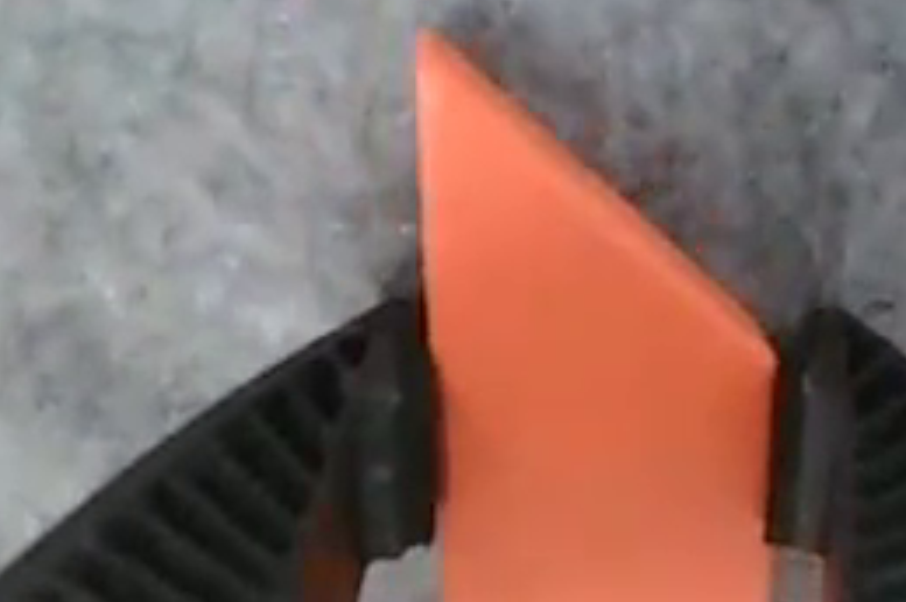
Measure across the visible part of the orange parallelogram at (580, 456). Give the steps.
Real size ~ 2.4 cm
Endpoints: (442, 464), (770, 447)
Size in pixels = sqrt((770 - 442)**2 + (464 - 447)**2) = 328 px
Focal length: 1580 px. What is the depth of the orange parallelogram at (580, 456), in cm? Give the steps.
Depth = focal length * real size / size in pixels = 1580 * 2.4 / 328 = 11.6 cm
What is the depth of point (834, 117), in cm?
12.1
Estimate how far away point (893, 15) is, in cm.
11.8
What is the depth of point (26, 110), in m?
0.12
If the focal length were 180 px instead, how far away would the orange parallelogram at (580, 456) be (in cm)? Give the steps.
Depth = focal length * real size / size in pixels = 180 * 2.4 / 328 = 1.3 cm
